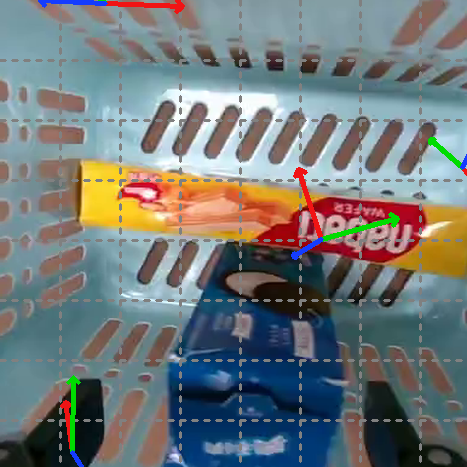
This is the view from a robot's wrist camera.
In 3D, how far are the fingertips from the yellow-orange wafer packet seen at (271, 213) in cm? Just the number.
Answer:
9
